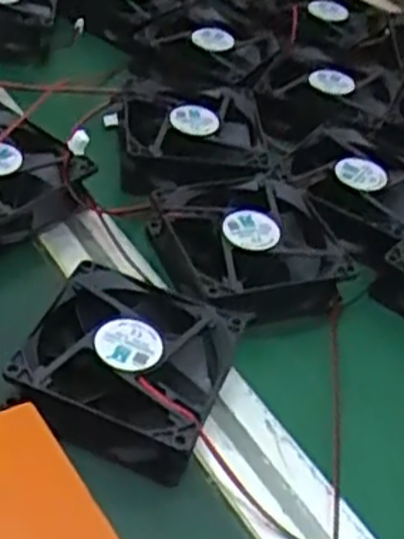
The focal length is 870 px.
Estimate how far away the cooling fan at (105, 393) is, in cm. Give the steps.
Endpoints: (32, 329), (211, 409)
Actual size ~ 8.3 cm
Size in the image = sqrt((211 - 32)**2 + (409 - 329)**2) = 196 px
Depth = focal length * actual size / size in the image = 870 * 8.3 / 196 = 36.8 cm
